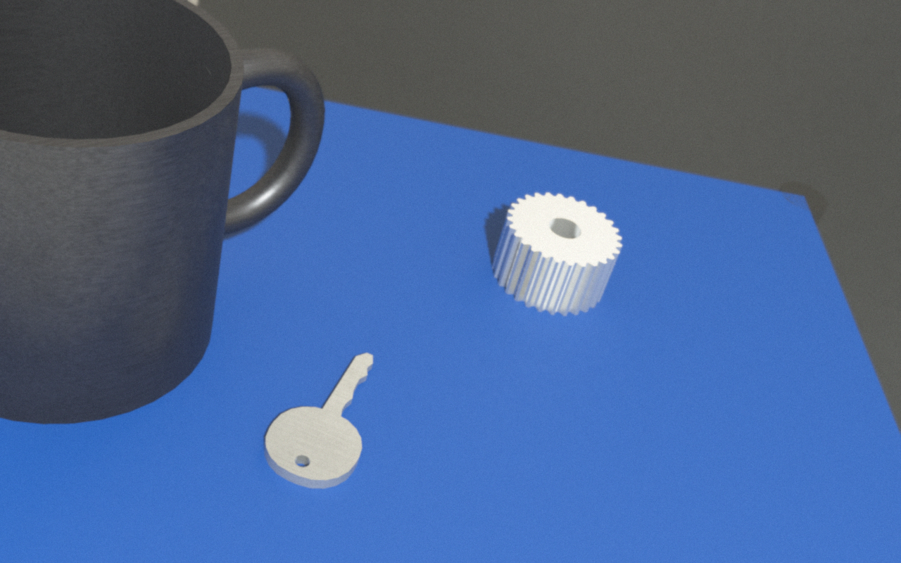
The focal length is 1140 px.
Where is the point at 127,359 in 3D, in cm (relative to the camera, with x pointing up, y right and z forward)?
(-1.9, -8.0, 28.1)

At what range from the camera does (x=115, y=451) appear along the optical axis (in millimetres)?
284

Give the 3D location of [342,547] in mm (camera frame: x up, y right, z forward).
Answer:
(-65, -26, 277)

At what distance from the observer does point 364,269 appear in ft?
1.182

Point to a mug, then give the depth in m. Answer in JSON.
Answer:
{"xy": [124, 203], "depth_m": 0.250}

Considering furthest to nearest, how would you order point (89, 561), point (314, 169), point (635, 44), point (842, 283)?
point (635, 44) → point (842, 283) → point (314, 169) → point (89, 561)

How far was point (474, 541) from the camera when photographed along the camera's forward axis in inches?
11.30

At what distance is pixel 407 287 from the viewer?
35.8 cm

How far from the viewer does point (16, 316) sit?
26.2cm

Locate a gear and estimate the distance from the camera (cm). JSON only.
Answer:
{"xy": [556, 253], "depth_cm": 35.4}

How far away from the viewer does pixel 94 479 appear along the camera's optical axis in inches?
10.85

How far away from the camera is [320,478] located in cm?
28.7

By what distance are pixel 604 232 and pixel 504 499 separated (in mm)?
107

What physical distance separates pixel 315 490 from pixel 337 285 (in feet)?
0.268

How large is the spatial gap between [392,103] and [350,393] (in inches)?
34.33

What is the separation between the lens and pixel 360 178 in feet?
1.307

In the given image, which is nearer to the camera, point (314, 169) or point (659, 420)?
point (659, 420)

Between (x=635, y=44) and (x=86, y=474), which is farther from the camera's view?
(x=635, y=44)

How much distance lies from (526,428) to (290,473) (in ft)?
0.234
